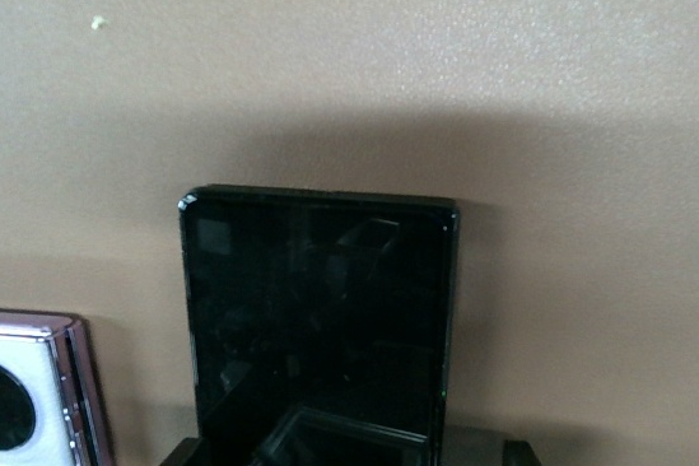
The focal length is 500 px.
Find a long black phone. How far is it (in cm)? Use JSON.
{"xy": [315, 335], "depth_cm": 12.7}
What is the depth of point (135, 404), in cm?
15.6
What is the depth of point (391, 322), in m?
0.123
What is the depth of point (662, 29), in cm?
10.6
